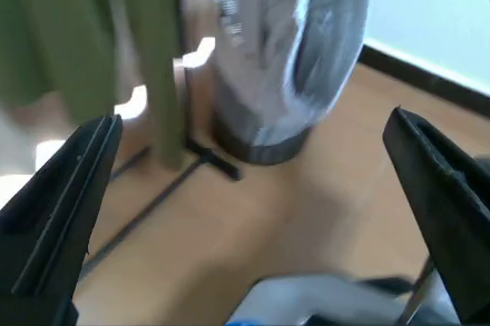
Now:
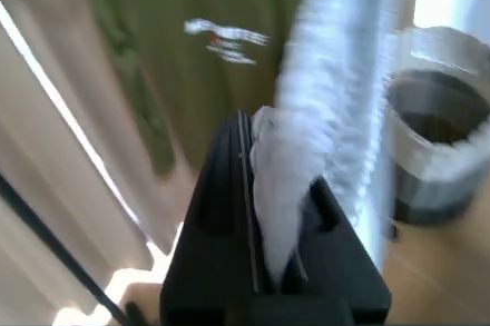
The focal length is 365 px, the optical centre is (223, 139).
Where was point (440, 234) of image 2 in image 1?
[277, 171]
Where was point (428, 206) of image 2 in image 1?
[268, 143]
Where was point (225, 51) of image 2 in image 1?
out of view
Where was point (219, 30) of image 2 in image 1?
out of view
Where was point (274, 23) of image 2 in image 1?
out of view
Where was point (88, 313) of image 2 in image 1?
out of view
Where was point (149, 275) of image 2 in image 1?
out of view
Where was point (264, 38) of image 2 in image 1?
out of view
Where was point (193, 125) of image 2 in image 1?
out of view
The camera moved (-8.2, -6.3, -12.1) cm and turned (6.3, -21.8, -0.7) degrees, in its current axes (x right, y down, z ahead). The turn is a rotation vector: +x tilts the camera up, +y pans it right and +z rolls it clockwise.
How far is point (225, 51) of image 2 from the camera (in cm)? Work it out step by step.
In image 1: out of view, so can't triangulate
Depth: about 62.4 cm
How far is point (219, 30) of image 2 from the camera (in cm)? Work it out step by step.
In image 1: out of view, so can't triangulate
Depth: about 59.9 cm
